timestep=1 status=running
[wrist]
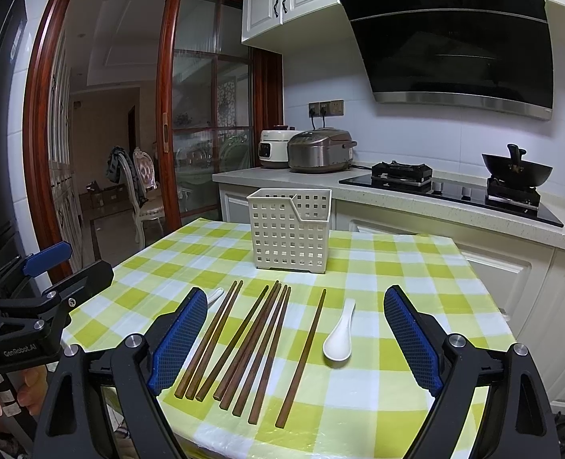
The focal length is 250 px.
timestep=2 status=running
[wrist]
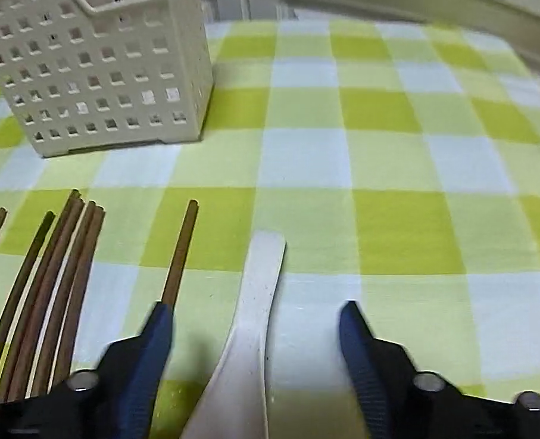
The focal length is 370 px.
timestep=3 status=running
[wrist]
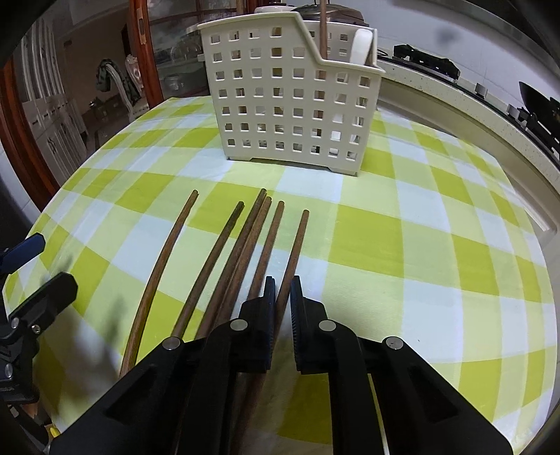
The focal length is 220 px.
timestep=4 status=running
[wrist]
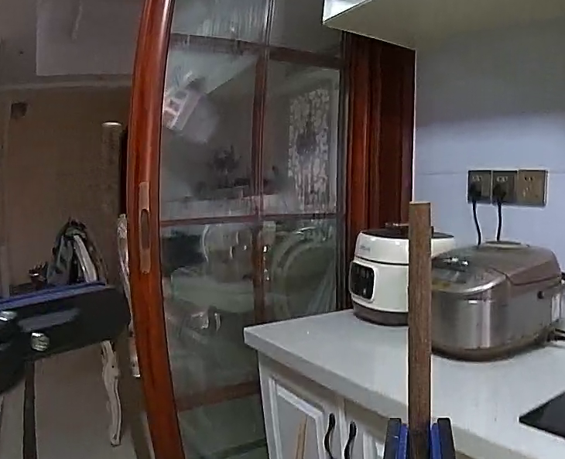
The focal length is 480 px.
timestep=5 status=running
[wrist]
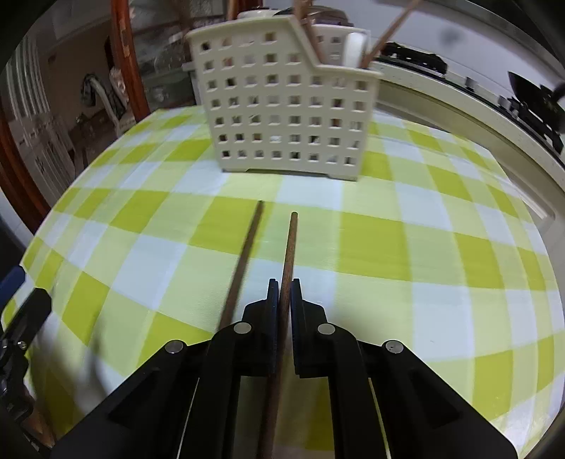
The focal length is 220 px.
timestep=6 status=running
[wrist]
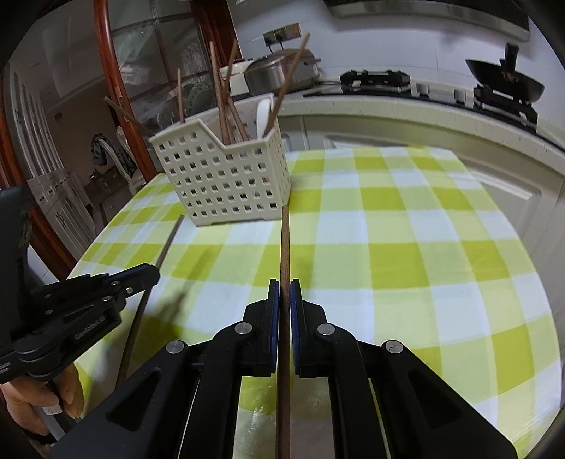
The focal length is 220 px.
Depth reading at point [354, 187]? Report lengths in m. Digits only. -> 0.307
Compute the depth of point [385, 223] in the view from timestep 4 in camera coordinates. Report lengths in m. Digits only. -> 1.560
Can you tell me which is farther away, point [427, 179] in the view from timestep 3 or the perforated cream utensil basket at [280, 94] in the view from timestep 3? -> point [427, 179] in the view from timestep 3
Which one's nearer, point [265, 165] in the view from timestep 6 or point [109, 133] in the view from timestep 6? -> point [265, 165] in the view from timestep 6
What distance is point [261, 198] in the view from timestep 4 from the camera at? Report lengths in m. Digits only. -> 1.427
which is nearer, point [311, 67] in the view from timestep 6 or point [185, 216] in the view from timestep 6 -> point [185, 216] in the view from timestep 6
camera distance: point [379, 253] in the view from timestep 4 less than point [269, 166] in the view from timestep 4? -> yes
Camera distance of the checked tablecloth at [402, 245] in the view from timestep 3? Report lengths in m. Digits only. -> 0.151
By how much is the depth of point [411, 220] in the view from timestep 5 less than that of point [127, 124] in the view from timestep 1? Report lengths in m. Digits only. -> 4.175
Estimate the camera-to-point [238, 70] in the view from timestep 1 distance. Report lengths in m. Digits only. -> 1.433
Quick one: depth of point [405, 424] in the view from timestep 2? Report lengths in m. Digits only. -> 0.068
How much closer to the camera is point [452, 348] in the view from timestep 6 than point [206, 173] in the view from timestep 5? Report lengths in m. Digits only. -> 0.106
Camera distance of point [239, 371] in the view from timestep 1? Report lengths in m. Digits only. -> 0.256
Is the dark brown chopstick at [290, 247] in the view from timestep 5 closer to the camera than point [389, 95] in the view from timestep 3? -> yes
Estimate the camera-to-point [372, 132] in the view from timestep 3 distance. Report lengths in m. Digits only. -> 0.269
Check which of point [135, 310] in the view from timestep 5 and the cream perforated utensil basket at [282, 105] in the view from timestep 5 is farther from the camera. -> cream perforated utensil basket at [282, 105] in the view from timestep 5
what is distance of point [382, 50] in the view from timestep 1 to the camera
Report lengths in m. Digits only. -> 0.826
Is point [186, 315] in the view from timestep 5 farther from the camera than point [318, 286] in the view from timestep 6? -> no
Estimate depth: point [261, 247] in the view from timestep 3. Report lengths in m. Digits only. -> 0.152
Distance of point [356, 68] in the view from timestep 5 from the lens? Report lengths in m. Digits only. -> 0.148
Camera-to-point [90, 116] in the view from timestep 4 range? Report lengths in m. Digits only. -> 5.021
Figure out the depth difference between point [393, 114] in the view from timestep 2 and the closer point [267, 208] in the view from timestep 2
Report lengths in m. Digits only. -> 0.052
